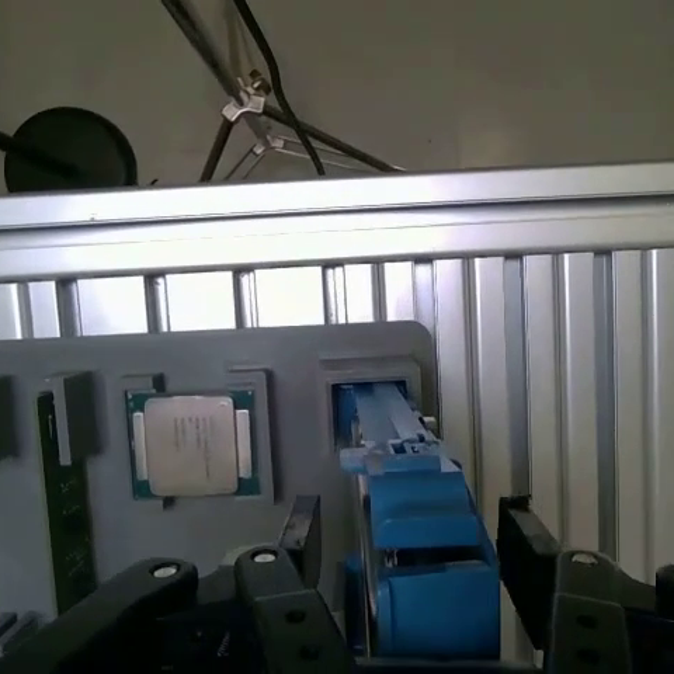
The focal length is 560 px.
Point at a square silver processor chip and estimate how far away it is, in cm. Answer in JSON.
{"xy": [190, 428], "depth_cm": 23.0}
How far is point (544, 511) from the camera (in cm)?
25.6
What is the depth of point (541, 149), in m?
1.070
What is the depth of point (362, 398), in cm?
21.0
